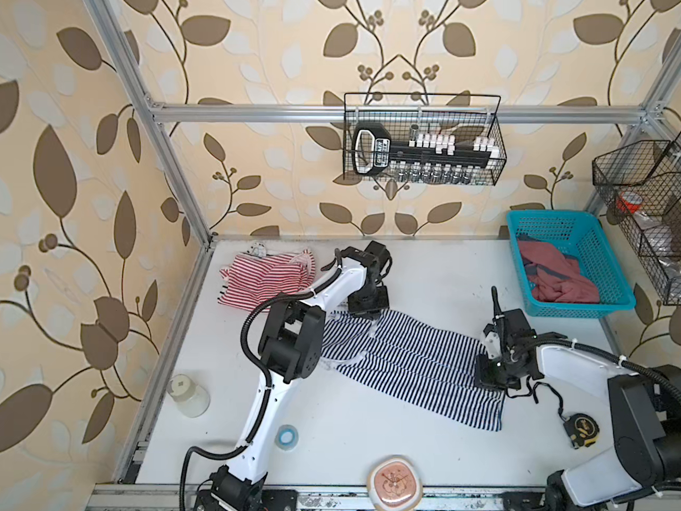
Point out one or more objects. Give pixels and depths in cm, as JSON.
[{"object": "teal plastic laundry basket", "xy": [570, 267], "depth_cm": 113.3}, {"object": "pink round dish", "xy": [395, 487], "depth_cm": 76.1}, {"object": "pink red garment", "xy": [548, 286], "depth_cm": 105.8}]
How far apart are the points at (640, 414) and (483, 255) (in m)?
0.771
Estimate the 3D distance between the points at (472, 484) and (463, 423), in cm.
12.2
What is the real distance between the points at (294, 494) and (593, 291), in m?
0.900
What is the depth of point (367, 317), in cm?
95.3
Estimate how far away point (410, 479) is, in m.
0.769
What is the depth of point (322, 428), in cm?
86.0
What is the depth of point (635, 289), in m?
1.010
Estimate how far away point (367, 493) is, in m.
0.767
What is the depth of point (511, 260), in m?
1.150
